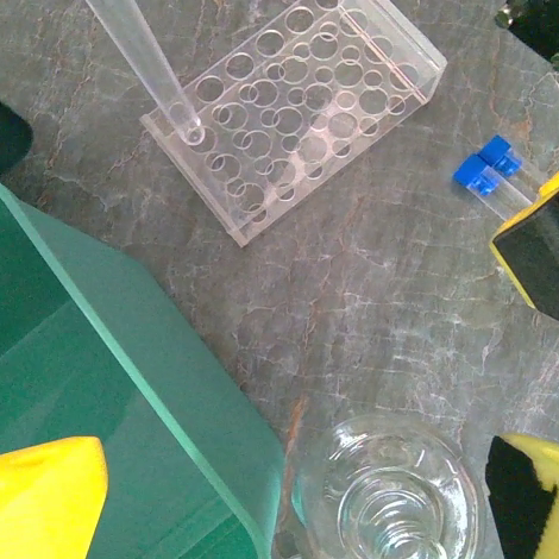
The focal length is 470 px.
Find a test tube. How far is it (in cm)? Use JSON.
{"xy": [121, 18], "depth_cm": 16.3}
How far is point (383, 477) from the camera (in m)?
0.234
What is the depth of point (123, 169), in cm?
26.4
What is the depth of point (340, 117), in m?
0.252
